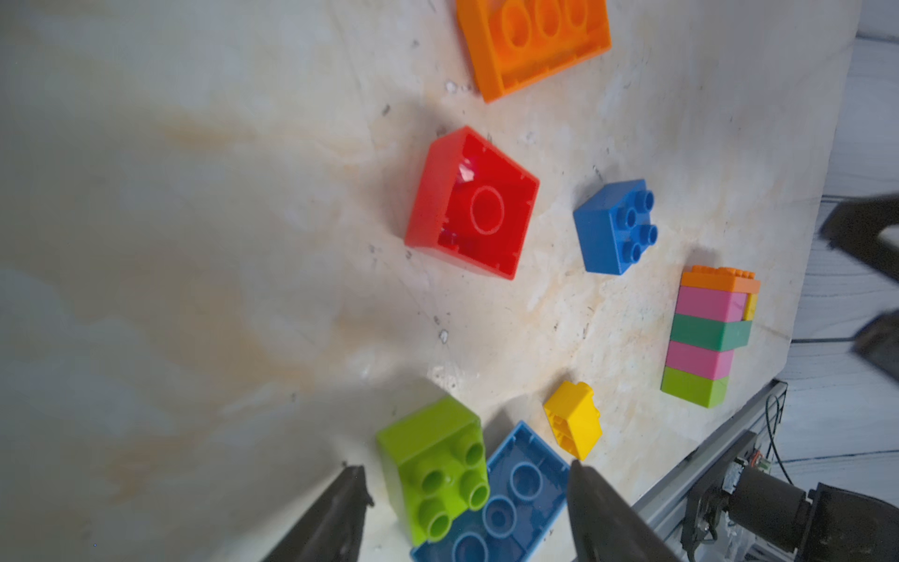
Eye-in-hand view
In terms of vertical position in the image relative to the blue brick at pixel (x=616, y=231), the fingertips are further down.
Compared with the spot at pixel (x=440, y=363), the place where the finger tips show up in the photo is lower.
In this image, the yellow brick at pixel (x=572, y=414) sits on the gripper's right.
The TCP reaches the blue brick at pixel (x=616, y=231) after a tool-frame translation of 68 mm to the right, 50 mm up and 72 mm forward.
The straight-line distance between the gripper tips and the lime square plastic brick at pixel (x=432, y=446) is 12 mm.
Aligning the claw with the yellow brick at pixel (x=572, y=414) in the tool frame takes 52 mm to the right and 24 mm down.
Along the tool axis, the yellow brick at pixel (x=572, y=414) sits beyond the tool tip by 46 mm.
